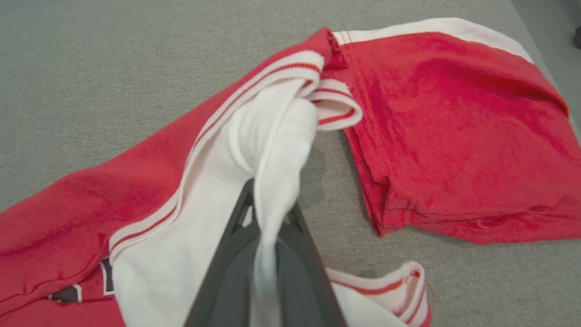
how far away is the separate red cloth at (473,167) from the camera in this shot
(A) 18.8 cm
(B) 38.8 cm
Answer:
(A) 18.8 cm
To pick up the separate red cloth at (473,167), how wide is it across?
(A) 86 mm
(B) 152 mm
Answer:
(B) 152 mm
